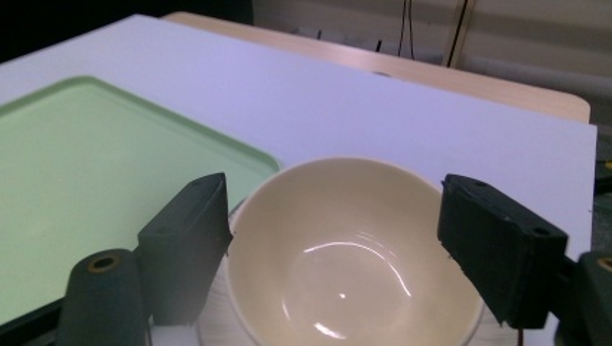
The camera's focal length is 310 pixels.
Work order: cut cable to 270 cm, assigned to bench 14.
Q1. From where this photo was taken, how far away is pixel [189, 144]?
A1. 32.4 cm.

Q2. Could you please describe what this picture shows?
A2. A glossy cream bowl sits between two dark gripper fingers, with a light green tray beside it on a white-topped table.

Q3. how far is it pixel [71, 28] to the glossy cream ceramic bowl at [354, 253]
A3. 94.6 cm.

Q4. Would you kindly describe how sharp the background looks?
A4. Slightly soft and grainy.

Q5. Report the depth difference of pixel [413, 51] with respect to the glossy cream ceramic bowl at [354, 253].
A5. 120.1 cm.

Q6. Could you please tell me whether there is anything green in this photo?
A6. Yes, there is a light green tray.

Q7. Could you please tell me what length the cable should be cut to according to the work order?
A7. 270 cm.

